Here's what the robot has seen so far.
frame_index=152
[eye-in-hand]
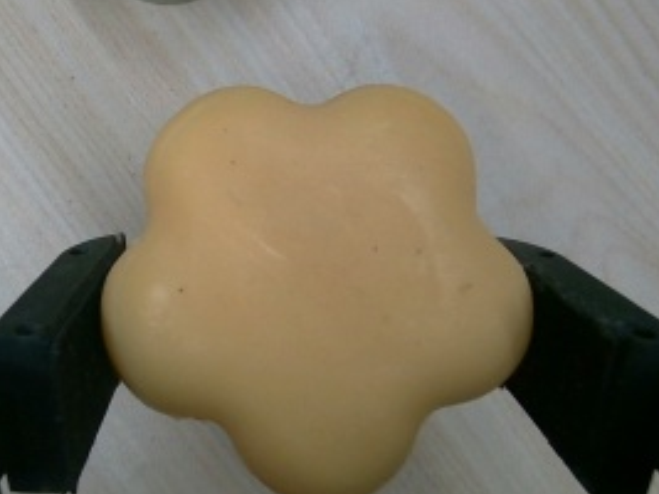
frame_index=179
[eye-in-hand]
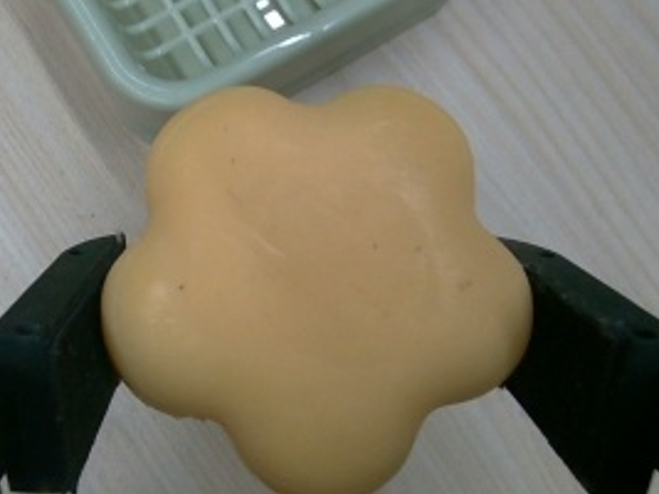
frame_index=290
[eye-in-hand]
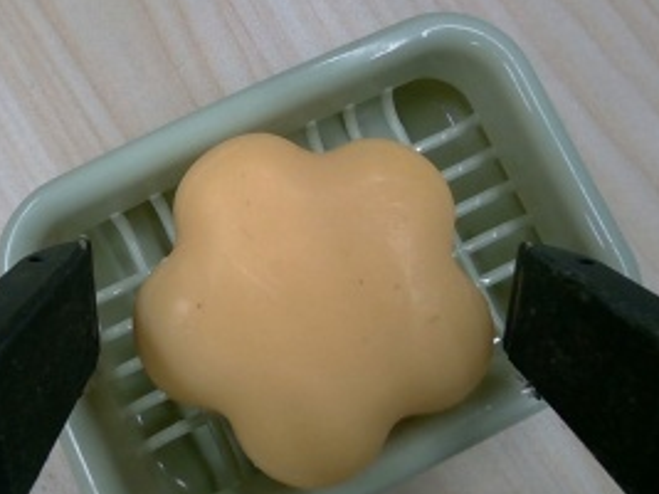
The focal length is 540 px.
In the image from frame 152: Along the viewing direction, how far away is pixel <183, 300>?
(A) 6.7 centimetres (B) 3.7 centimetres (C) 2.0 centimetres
(A)
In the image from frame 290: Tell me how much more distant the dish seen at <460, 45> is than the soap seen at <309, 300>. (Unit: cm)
3.1 centimetres
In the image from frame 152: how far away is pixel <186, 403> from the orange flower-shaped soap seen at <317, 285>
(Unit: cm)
2.3 centimetres
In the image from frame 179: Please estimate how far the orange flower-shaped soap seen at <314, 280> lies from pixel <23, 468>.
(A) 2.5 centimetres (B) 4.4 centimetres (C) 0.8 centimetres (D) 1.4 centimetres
(B)
